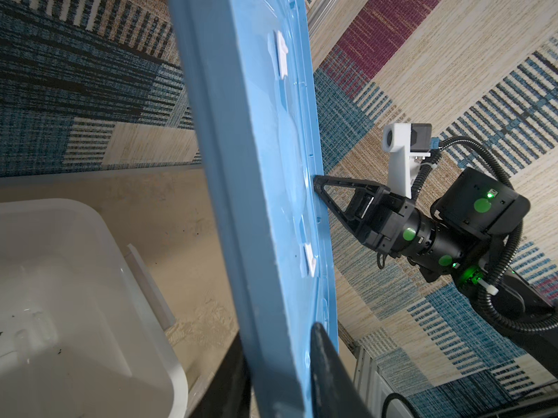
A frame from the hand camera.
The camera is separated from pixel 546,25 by 0.415 meters.
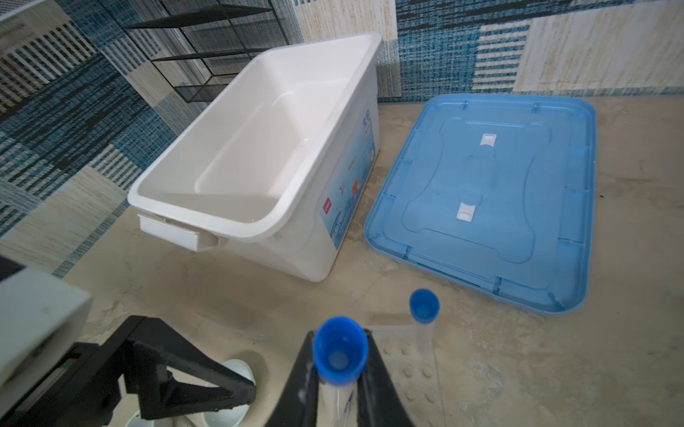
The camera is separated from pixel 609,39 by 0.354 meters.
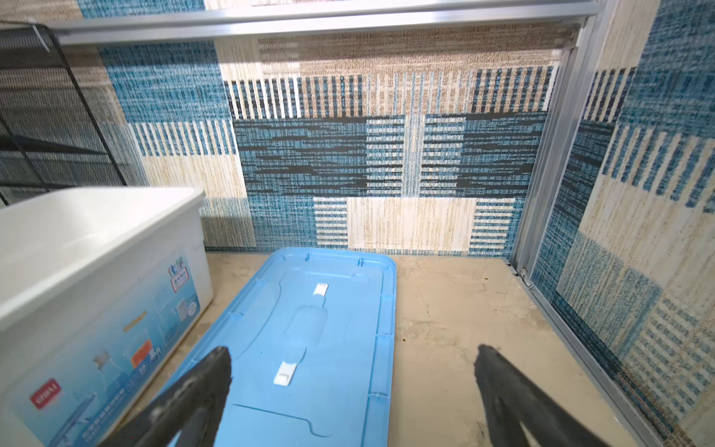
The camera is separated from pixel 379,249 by 0.549 meters.
